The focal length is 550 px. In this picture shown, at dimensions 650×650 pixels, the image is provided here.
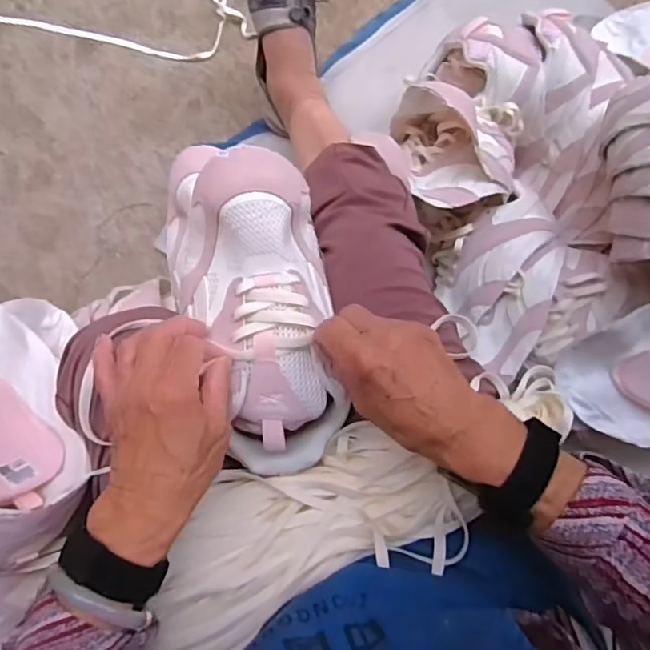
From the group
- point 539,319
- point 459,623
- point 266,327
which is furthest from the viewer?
point 539,319

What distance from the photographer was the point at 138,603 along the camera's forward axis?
0.33m

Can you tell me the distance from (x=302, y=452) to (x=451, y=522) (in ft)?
0.41

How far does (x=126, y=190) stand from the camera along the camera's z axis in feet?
2.67

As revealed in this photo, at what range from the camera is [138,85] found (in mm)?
820

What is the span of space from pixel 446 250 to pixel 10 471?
1.800ft

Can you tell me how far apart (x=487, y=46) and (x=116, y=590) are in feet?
2.10

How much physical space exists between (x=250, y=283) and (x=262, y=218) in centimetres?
4.7

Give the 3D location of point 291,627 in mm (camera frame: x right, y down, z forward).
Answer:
(-20, 182, 333)

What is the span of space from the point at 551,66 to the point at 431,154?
0.17m

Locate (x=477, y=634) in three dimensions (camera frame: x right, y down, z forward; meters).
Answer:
(0.086, 0.174, 0.310)

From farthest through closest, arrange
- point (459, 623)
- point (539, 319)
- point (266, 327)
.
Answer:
point (539, 319) → point (266, 327) → point (459, 623)

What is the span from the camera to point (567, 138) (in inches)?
27.21

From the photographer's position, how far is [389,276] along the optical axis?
43.5 cm

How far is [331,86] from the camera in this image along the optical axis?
2.665ft

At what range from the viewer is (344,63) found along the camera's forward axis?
2.641 ft

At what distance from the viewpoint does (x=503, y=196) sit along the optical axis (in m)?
0.67

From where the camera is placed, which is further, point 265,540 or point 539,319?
point 539,319

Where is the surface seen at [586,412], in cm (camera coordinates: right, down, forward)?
(29.9, 10.0, 63.2)

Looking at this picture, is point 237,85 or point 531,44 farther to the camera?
point 237,85

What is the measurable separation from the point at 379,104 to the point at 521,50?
0.829 ft

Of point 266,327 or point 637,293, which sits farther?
point 637,293

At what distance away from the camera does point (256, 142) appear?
0.80 metres
